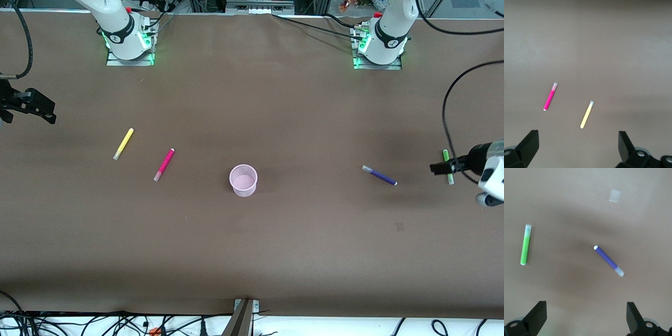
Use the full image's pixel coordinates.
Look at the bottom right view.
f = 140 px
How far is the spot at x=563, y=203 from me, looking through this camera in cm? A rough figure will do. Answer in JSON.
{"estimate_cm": 37}
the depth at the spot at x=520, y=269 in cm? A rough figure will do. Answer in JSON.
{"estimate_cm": 46}
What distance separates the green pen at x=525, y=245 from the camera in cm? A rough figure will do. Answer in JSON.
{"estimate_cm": 42}
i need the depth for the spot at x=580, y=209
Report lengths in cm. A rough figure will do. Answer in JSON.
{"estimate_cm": 37}
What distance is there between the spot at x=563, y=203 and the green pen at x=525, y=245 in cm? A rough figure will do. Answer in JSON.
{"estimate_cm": 18}
